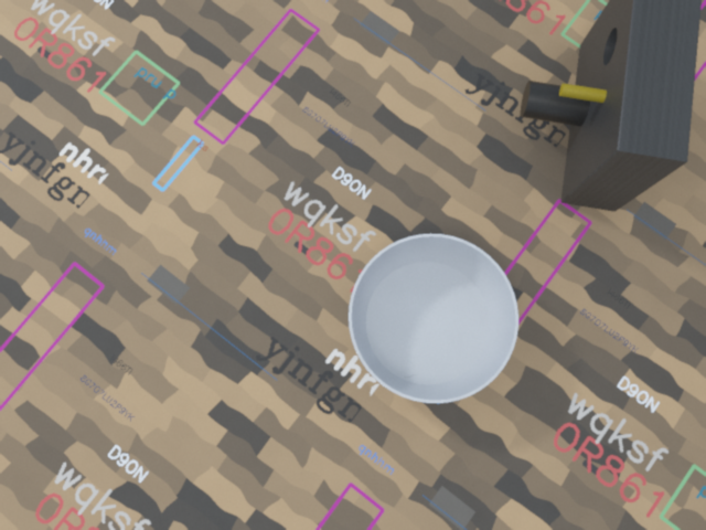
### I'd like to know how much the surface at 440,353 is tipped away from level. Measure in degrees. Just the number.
0

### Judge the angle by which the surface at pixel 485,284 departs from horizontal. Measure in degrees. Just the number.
65

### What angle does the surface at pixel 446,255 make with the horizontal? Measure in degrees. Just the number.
65

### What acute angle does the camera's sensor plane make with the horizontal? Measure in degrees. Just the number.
10

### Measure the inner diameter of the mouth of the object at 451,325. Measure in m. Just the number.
0.07

